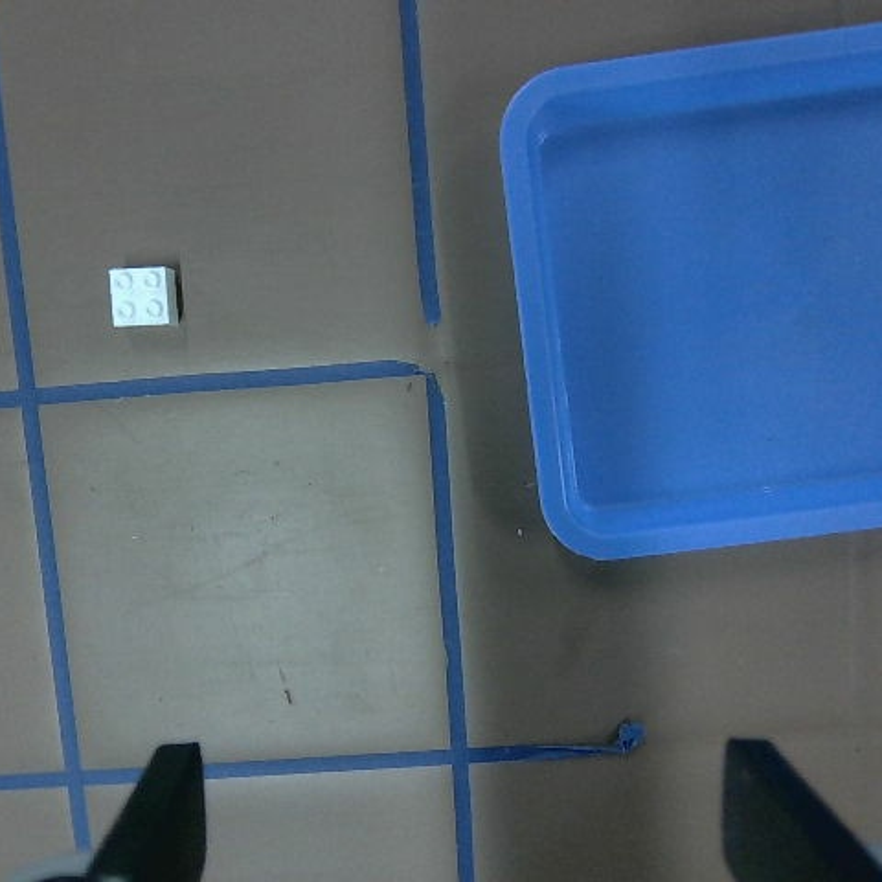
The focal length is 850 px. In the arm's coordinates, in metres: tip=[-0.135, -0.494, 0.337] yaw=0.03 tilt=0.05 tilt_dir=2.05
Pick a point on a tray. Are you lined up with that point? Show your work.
Tray: pixel (746, 221)
Spot straight below the gripper: (439, 499)
Gap right in the image ≈ 0.178 m
Gap up in the image ≈ 0.156 m
Image right, in the arm's axes = (cos(yaw), sin(yaw)) = (cos(0.03), sin(0.03)) = (1.000, 0.030)
Image up, in the arm's axes = (-sin(yaw), cos(yaw)) = (-0.030, 1.000)
Move = gap right · image right + gap up · image up = 0.178 · (1.000, 0.030) + 0.156 · (-0.030, 1.000) = (0.173, 0.161) m
Goal = tip + move = (-0.135, -0.494) + (0.173, 0.161) = (0.038, -0.333) m
Length of the move = √(0.173² + 0.161²) = 0.236 m
Lined up (within 0.02 m)? 0.236 ≥ 0.02, so no
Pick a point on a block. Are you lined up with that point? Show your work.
Block: pixel (142, 293)
Spot straight below the gripper: (439, 499)
Gap right in the image ≈ -0.166 m
Gap up in the image ≈ 0.125 m
Image right, in the arm's axes = (cos(yaw), sin(yaw)) = (cos(0.03), sin(0.03)) = (1.000, 0.030)
Image up, in the arm's axes = (-sin(yaw), cos(yaw)) = (-0.030, 1.000)
Move = gap right · image right + gap up · image up = -0.166 · (1.000, 0.030) + 0.125 · (-0.030, 1.000) = (-0.170, 0.120) m
Goal = tip + move = (-0.135, -0.494) + (-0.170, 0.120) = (-0.305, -0.374) m
Length of the move = √((-0.170)² + 0.120²) = 0.208 m
Lined up (within 0.02 m)? 0.208 ≥ 0.02, so no
